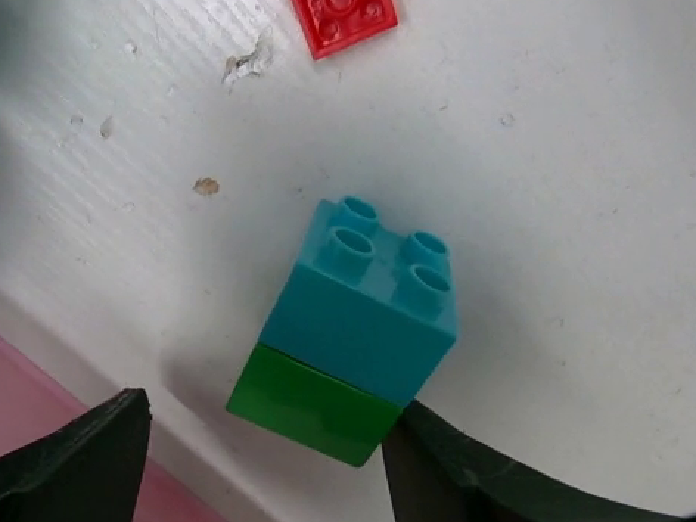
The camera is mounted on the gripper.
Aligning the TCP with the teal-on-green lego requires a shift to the right.
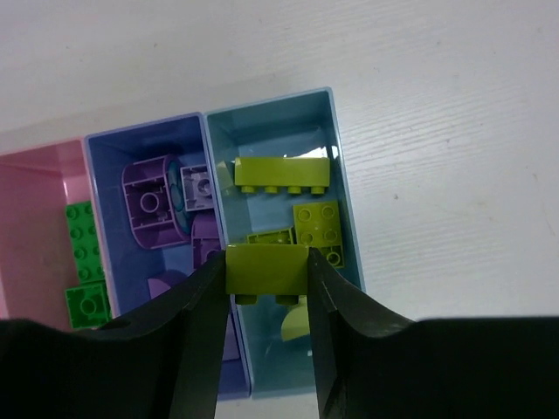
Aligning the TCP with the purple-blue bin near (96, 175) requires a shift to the left.
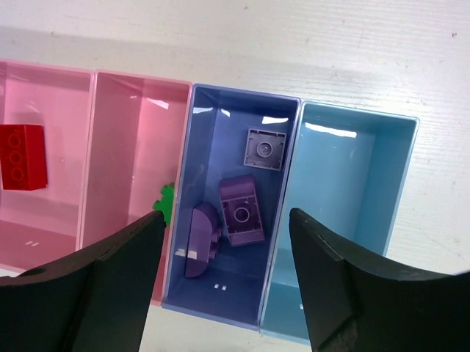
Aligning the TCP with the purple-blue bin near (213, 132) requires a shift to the left.
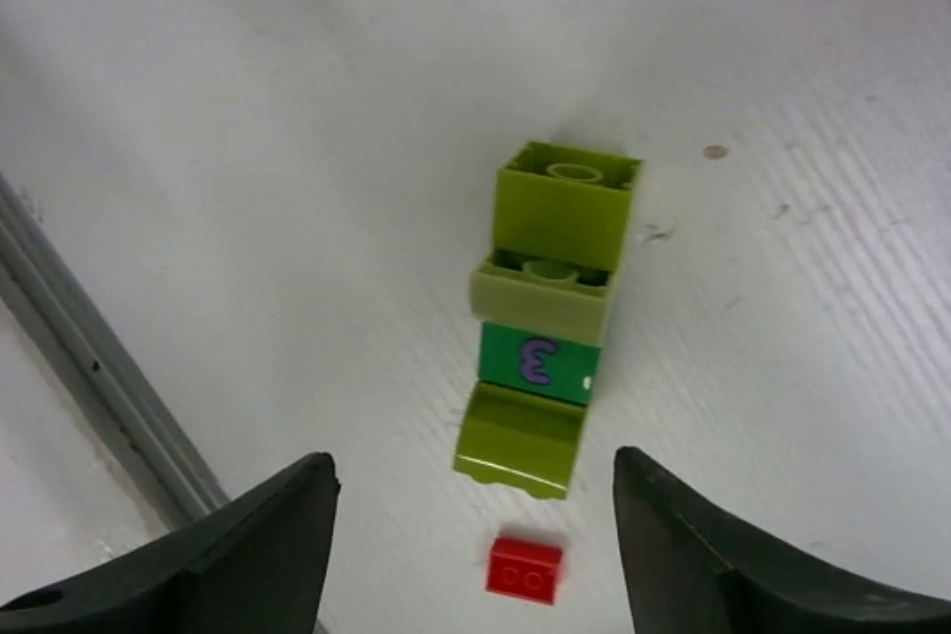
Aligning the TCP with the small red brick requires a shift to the right.
